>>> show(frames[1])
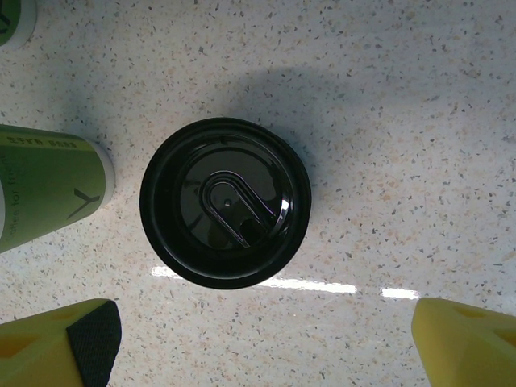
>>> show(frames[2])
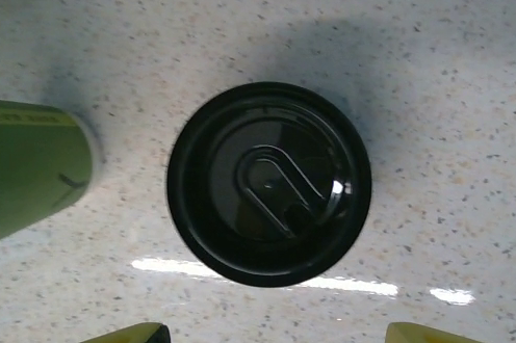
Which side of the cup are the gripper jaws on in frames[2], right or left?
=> Right.
